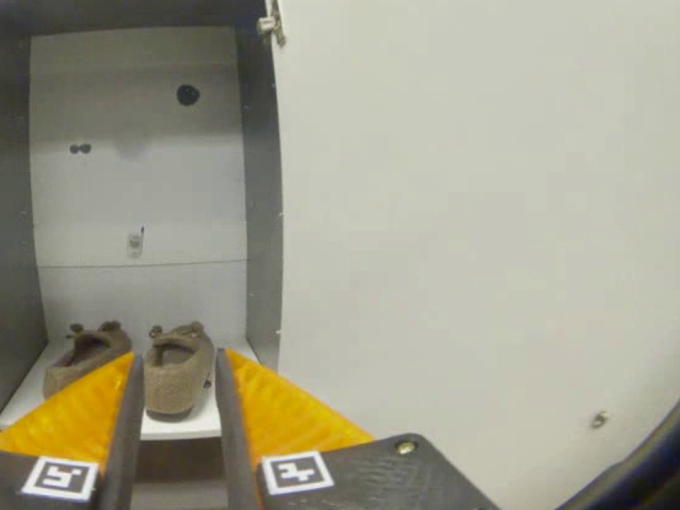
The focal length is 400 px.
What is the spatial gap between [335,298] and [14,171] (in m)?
0.465

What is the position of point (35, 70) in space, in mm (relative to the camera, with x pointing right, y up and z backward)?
(-457, 333, -432)

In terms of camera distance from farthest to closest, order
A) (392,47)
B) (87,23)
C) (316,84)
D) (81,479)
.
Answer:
(87,23)
(316,84)
(392,47)
(81,479)

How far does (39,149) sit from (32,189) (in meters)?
0.076

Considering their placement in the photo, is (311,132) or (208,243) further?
(208,243)

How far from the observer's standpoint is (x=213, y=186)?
1.955ft

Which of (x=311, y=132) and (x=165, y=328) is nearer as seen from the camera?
(x=311, y=132)

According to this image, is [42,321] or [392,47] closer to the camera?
[392,47]

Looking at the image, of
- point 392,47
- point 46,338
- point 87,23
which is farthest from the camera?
point 46,338

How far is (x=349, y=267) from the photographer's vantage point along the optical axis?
0.963ft

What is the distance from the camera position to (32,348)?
1.463 feet

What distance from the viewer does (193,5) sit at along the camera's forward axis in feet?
1.289

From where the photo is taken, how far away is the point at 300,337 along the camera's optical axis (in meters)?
0.380

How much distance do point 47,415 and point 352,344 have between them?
0.236 meters

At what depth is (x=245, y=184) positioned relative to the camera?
0.605 m

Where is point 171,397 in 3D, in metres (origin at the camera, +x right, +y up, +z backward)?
(-0.167, -0.186, -0.391)

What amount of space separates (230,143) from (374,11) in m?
0.445

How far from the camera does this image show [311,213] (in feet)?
1.100

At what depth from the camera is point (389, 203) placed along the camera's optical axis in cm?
24.4

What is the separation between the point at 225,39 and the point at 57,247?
489 mm

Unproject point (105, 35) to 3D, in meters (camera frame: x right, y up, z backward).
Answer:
(-0.351, 0.410, -0.473)

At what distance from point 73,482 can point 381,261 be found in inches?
8.71

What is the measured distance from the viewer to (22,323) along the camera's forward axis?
1.373 ft
